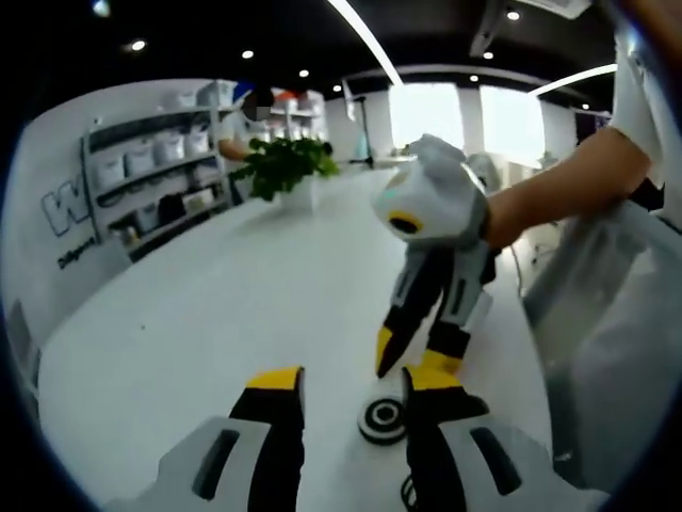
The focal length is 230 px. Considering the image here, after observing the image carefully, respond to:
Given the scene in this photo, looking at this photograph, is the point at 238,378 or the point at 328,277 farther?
the point at 328,277

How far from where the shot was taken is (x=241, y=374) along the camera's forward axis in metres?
0.21

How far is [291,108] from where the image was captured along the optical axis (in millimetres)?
2899

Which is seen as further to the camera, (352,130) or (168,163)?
(352,130)

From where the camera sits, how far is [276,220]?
2.436ft

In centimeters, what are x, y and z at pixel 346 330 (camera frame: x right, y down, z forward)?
(-0.1, 8.0, 25.9)

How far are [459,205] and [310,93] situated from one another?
4.92 m

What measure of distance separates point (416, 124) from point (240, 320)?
16.927 ft

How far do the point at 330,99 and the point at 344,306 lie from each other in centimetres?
544.9

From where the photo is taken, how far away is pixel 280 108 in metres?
2.81

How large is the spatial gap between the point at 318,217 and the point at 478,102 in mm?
5190

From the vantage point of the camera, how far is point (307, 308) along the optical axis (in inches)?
11.95

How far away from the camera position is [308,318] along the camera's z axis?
0.29 metres

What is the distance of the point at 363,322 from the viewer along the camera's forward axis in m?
0.27

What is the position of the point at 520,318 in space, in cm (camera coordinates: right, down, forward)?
(21.9, 7.1, 22.0)

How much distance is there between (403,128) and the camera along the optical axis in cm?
422.5

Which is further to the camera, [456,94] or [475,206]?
[456,94]
